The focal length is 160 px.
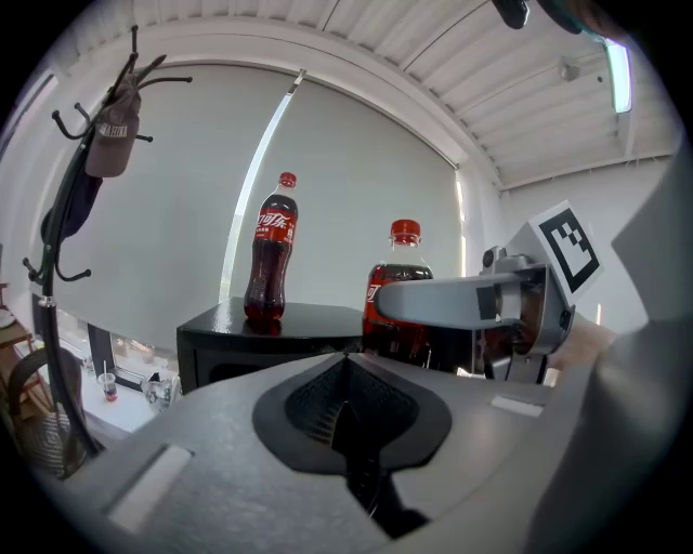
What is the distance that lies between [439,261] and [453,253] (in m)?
0.25

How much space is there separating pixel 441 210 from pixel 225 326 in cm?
155.8

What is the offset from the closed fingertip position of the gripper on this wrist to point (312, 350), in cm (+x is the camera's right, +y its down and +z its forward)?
(-4.8, 3.4, 6.8)

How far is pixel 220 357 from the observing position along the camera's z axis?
0.432 ft

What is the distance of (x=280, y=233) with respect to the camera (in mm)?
223

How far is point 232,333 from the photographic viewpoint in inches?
5.56

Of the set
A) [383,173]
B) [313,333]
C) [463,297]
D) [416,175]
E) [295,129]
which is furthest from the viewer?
[416,175]

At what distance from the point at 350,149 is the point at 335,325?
1.04 metres

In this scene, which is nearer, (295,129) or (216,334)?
(216,334)

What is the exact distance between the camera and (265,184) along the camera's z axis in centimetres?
66.1

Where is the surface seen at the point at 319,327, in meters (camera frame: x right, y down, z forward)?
(-0.039, 0.077, 0.232)

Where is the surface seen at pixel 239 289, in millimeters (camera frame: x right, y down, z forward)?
(-447, 61, 613)

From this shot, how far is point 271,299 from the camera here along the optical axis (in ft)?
0.72

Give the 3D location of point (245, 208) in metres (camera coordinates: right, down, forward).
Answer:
(-0.445, -0.294, 0.623)

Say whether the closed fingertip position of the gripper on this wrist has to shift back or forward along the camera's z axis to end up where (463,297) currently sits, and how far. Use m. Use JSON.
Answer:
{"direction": "back", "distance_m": 0.024}

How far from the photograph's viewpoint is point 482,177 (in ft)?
4.38

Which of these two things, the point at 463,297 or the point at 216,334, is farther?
the point at 216,334

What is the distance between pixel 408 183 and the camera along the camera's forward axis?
1064mm

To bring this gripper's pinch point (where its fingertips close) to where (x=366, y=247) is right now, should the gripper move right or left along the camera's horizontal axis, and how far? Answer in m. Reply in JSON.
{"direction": "right", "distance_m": 0.102}

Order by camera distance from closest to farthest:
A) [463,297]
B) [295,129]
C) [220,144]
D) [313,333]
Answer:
[463,297], [313,333], [220,144], [295,129]

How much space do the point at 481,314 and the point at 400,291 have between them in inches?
2.10

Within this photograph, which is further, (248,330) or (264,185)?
(264,185)

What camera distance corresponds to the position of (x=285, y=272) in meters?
0.24

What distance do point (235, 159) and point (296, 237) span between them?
0.49 meters

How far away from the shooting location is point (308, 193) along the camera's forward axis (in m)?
0.75

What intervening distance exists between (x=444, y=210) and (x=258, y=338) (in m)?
1.59

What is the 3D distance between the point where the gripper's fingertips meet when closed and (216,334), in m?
0.14
